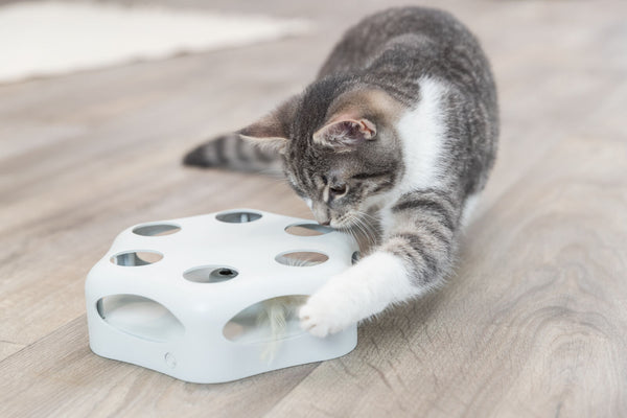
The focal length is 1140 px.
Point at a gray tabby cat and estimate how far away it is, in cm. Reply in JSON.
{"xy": [382, 155], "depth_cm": 102.8}
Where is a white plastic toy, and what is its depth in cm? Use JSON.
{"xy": [213, 295], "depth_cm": 89.6}
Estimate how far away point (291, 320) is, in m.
0.947
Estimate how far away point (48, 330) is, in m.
0.991
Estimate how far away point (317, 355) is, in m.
0.941
